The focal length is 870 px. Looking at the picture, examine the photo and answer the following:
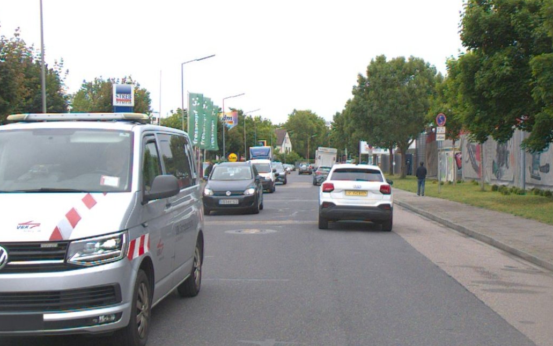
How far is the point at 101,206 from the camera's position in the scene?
727 centimetres

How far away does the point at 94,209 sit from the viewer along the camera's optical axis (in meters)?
7.22

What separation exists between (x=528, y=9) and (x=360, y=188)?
42.8 ft

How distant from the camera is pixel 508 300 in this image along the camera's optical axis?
1019cm

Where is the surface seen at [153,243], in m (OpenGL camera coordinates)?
(-1.08, -0.58, -7.69)

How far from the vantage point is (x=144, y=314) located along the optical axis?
7298 millimetres

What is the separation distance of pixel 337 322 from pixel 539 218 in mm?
15486

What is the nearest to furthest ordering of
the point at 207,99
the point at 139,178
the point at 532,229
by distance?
the point at 139,178, the point at 532,229, the point at 207,99

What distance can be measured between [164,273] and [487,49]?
24.8 meters

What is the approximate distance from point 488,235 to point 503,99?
486 inches

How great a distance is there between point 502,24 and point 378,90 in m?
44.4

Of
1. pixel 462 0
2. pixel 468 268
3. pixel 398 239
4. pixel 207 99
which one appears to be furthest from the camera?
pixel 207 99

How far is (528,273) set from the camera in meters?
13.2

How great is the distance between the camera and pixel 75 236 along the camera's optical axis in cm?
695

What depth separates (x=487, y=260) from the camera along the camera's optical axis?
48.5 feet

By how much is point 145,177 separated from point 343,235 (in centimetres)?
1143

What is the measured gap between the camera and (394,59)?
76115 millimetres

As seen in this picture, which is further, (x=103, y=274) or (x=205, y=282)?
(x=205, y=282)

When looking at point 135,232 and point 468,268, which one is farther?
point 468,268

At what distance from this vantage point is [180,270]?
8919 millimetres

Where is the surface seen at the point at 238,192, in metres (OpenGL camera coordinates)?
(-1.15, -0.56, -26.83)

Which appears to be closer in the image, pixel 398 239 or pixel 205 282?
pixel 205 282

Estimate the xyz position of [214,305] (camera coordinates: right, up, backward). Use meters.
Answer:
(-0.67, -1.39, -9.60)
